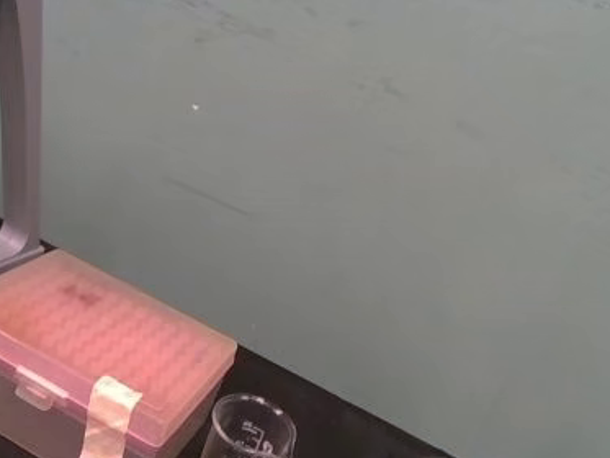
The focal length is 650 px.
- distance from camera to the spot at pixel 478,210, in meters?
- 0.622 meters
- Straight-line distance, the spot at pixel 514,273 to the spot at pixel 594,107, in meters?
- 0.163 meters
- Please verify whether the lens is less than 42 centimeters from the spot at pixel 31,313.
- yes
